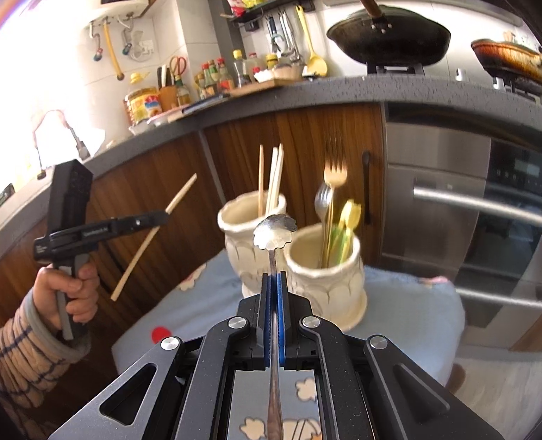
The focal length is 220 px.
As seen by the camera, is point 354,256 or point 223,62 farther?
point 223,62

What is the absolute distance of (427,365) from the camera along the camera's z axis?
6.25 inches

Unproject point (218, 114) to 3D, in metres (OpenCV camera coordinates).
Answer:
(-0.127, -0.253, 0.467)

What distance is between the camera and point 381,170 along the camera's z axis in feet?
1.166

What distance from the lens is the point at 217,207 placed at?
26.12 inches

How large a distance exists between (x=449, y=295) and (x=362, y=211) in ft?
0.807

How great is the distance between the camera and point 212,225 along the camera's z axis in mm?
659

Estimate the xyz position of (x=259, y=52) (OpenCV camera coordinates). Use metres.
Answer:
(-0.060, -0.830, 0.837)

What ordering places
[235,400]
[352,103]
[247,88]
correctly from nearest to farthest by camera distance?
1. [235,400]
2. [352,103]
3. [247,88]

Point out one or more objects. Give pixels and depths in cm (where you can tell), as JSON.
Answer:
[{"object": "steel oven", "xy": [468, 206]}, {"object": "blue cartoon cloth", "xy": [409, 311], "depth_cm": 22.9}, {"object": "wok", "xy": [389, 37]}, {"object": "metal spoon", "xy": [275, 231], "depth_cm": 13.1}, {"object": "grey counter", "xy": [345, 93], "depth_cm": 29.1}, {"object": "chopstick", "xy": [180, 195]}]

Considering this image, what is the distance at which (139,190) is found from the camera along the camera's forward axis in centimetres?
45.4

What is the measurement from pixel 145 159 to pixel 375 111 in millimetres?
505

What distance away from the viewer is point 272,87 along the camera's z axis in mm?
337

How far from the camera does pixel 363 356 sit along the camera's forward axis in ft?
0.207

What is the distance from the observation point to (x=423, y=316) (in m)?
0.215

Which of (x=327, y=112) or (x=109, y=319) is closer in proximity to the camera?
(x=327, y=112)

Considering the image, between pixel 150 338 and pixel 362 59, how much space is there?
774 mm

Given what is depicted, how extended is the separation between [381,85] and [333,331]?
33.6 centimetres
